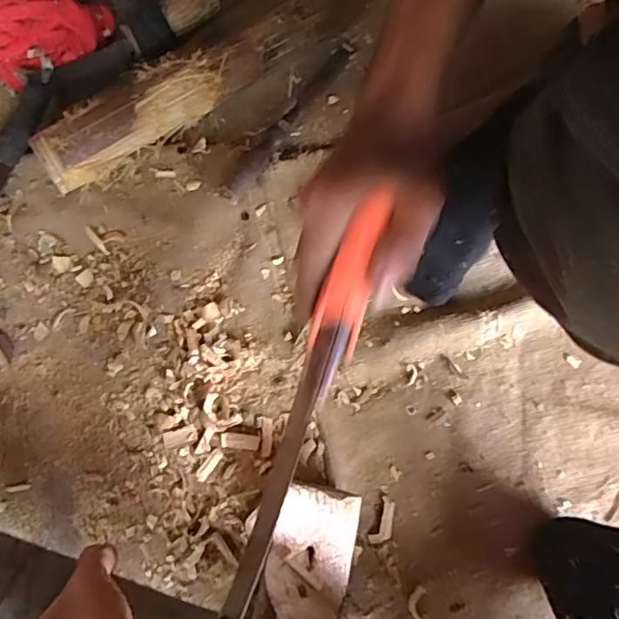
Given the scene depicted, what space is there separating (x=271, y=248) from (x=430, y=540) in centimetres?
31.5

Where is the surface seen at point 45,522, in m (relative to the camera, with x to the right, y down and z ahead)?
(-0.250, 0.199, 0.471)

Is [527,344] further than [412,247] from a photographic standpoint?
Yes

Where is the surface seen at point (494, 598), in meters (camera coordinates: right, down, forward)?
(0.156, 0.257, 0.538)

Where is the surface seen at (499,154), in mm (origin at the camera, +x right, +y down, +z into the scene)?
(170, -149, 536)

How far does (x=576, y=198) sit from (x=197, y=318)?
38.5cm

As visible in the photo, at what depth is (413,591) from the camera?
0.523 metres

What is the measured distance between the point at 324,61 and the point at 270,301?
29.3 cm

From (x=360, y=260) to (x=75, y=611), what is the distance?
29.5 cm

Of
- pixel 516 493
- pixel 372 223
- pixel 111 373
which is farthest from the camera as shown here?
pixel 516 493

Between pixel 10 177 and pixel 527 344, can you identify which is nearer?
pixel 10 177

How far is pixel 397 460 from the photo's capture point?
1.794 feet

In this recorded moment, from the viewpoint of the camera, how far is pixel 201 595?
484mm

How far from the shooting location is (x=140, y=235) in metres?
0.531

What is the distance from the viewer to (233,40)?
0.524 meters

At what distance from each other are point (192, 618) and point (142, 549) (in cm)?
10.8

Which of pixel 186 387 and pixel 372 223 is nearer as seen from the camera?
pixel 372 223

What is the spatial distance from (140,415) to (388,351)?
0.252m

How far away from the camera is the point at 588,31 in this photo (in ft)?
1.797

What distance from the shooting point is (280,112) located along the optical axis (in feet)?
1.956

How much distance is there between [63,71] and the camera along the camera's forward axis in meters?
0.523

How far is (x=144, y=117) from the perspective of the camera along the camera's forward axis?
1.637 ft

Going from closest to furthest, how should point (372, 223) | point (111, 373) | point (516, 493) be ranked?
point (372, 223) → point (111, 373) → point (516, 493)
